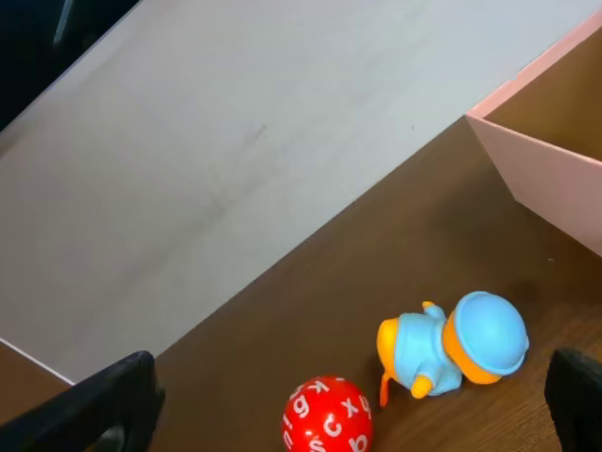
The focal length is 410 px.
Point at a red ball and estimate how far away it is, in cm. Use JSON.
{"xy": [326, 426], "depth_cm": 26.1}
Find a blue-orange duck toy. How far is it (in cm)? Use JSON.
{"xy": [435, 347], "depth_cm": 27.7}
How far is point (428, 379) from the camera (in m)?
0.270
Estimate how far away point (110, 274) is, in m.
0.623
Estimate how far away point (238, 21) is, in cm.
51.9
